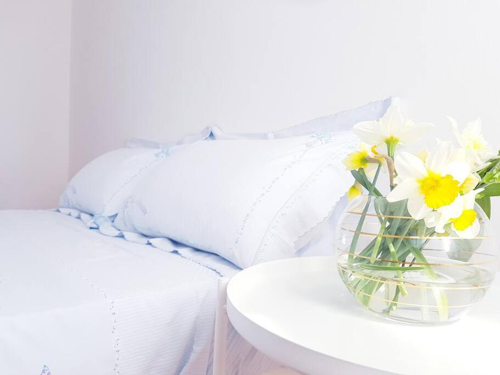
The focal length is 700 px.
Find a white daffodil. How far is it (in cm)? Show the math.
Position in the image: (428, 180)
Edges: (390, 201), (462, 162)
Size in pixels = √((462 - 390)² + (201 - 162)²) = 82 px
True size ≈ 9.7 cm
Depth = focal length · true size / size in pixels = 700 · 9.7 / 82 = 82.8 cm
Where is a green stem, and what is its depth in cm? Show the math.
Position in the image: (363, 217)
Edges: (349, 263), (380, 164)
Size in pixels = √((380 - 349)² + (263 - 164)²) = 104 px
True size ≈ 13.1 cm
Depth = focal length · true size / size in pixels = 700 · 13.1 / 104 = 88.2 cm
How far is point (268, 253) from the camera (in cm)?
120.2
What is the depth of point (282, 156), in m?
1.293
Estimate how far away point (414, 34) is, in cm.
126.3
